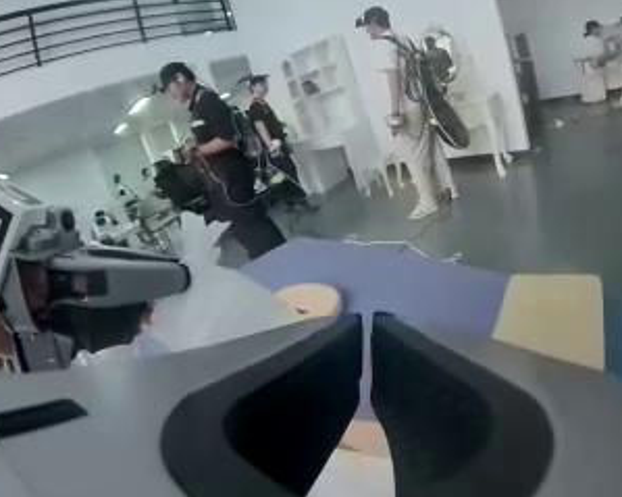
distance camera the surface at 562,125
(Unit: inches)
Approximately 113.9 in.

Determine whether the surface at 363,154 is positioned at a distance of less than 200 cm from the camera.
no

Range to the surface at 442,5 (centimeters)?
It's 222.2 cm away.

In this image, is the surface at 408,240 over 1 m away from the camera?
yes

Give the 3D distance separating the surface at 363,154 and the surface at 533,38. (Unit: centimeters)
Just about 343.7 cm.

